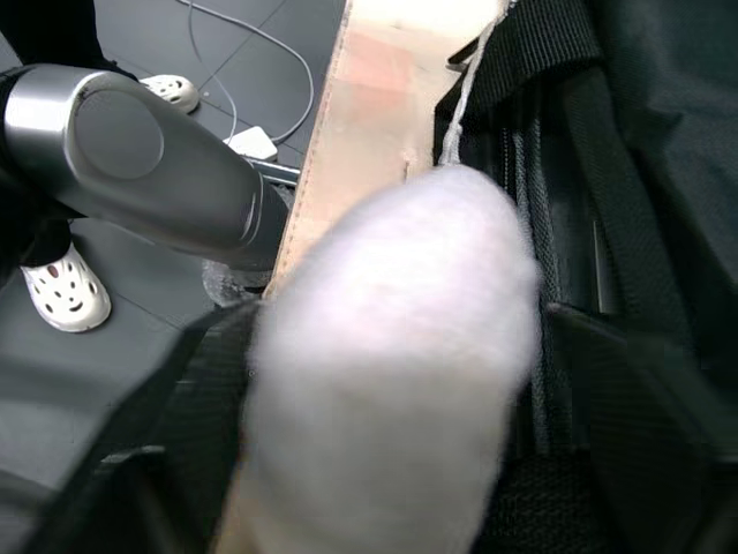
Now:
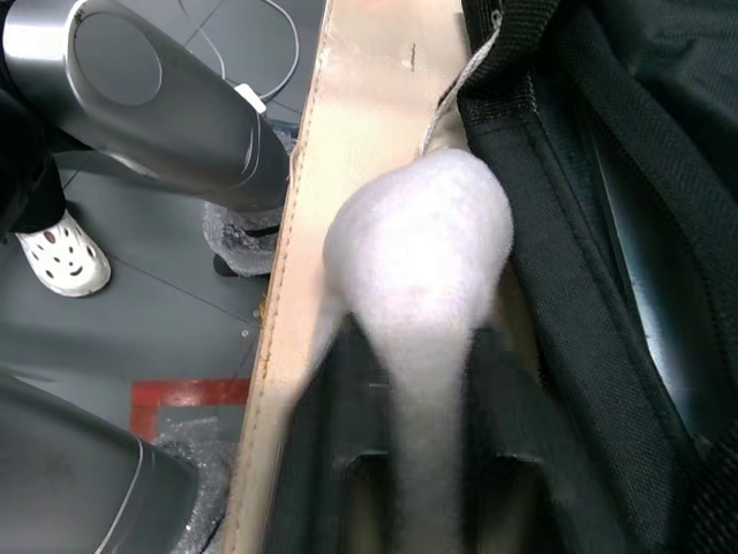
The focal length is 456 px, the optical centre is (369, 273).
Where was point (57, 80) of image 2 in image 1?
[54, 154]
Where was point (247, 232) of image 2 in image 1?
[246, 288]
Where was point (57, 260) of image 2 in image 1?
[57, 294]
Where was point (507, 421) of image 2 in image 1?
on the gripper
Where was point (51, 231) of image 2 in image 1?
[55, 265]
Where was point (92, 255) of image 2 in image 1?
[94, 291]
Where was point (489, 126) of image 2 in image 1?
moved
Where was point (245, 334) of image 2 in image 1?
hidden
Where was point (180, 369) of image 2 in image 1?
hidden
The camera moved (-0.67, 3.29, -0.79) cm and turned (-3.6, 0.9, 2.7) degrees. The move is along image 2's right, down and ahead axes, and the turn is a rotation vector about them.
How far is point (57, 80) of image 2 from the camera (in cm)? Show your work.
Same point in image 1: (54, 154)
Lens distortion: small
Corrected for the turn = (54, 154) rotated by (3.6, -0.9, -2.7) degrees = (31, 137)
Disparity in y = 137 − 80 = 57 px
Pixels from centre = 137 − 273 = -136 px
Depth = (focal length × move down − pixels from centre × move ahead) / disparity = (456 × 3.29 − (-136) × (-0.79)) / 57 = (1500.24 − 107.44) / 57 = 1392.8 / 57 = 24.4 cm
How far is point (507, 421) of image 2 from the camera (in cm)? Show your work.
Same point in image 1: it moves with the camera, so can't triangulate
Estimated depth ≈ 6.1 cm
